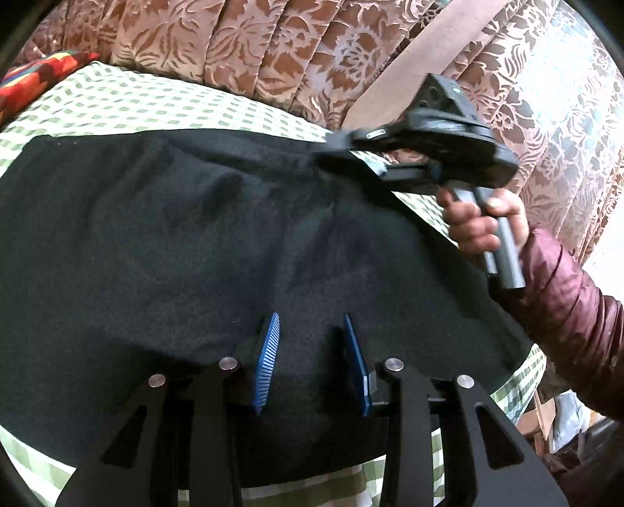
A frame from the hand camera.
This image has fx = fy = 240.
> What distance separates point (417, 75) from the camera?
~0.322 meters.
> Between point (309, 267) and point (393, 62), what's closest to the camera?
Point (309, 267).
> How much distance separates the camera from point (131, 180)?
~0.108 meters.
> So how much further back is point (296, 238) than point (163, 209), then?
~0.033 meters.
